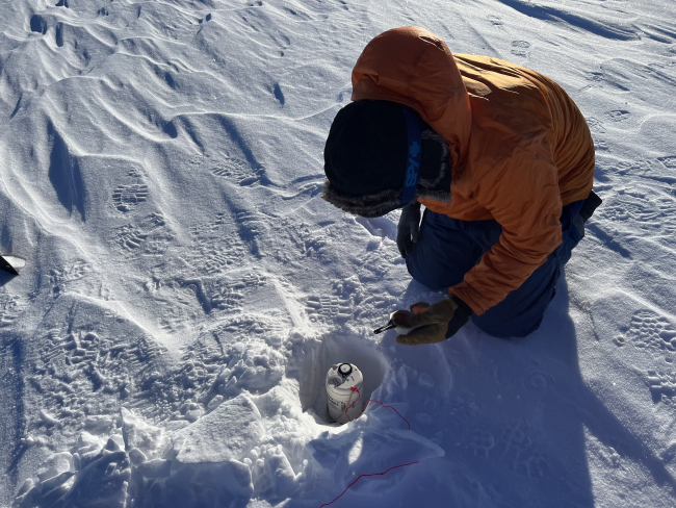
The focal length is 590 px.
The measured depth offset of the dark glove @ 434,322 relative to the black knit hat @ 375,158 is 0.3 m.
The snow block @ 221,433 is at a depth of 1.4 m.
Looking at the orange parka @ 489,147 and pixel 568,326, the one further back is pixel 568,326.
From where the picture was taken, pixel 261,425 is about 1.4 m away.
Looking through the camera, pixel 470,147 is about 1.3 m away.
